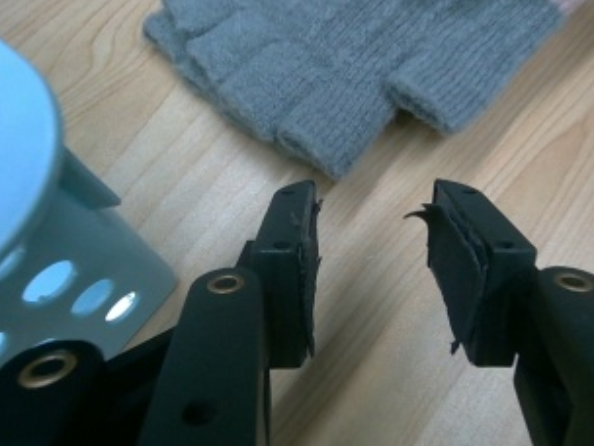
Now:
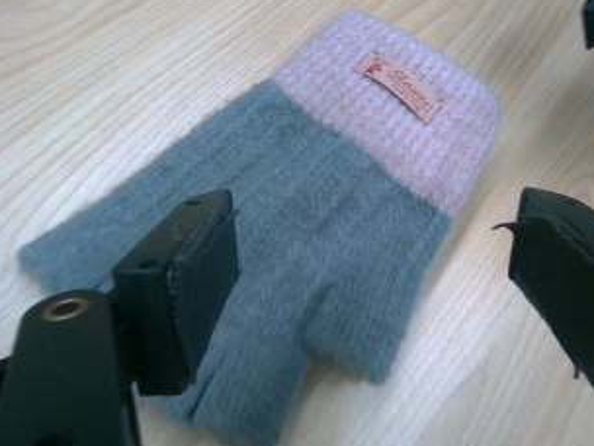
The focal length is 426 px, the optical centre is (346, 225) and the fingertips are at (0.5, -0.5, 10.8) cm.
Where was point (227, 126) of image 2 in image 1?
out of view
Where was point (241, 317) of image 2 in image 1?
[330, 65]
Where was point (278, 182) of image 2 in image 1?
out of view
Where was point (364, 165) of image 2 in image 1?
out of view
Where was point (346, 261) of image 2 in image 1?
[440, 33]
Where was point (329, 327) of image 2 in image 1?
[411, 74]
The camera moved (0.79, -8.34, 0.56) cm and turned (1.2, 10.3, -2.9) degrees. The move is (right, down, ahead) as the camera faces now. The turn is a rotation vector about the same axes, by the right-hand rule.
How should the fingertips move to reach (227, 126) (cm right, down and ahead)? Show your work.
Same point in image 1: out of view, so can't triangulate
Depth ≈ 16.3 cm
Right of the camera = (x - centre x) · depth / focal length = (227 - 346) · 16.3 / 426 = -4.6 cm
Down from the camera = (y - centre y) · depth / focal length = (126 - 225) · 16.3 / 426 = -3.8 cm
From the fingertips = (right, down, depth) - fingertips = (-4.6, -3.8, 16.3) - (0.5, -0.5, 10.8) = (-5.1, -3.3, 5.5) cm
Is that point where the fingertips would close? no
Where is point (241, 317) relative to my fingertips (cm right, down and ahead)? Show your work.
Same point in image 1: (330, 65)
Lens distortion: small
With the camera's turn undone = (330, 65) rotated by (-1.2, -10.3, 2.9) degrees = (261, 69)
Parallax in y = 69 - 317 = -248 px
Pixels from centre = 69 - 225 = -156 px
Depth = (focal length · move down - pixels from centre · move ahead) / parallax = (426 · (-8.34) - (-156) · 0.56) / (-248) = (-3552.84 - (-87.36)) / (-248) = -3465.48 / (-248) = 14.0 cm
Right of the camera = (x - centre x) · depth / focal length = (241 - 346) · 14.0 / 426 = -3.5 cm
Down from the camera = (y - centre y) · depth / focal length = (317 - 225) · 14.0 / 426 = 3.0 cm
From the fingertips = (right, down, depth) - fingertips = (-3.5, 3.0, 14.0) - (0.5, -0.5, 10.8) = (-4.0, 3.5, 3.2) cm
Is that point where the fingertips would close? no
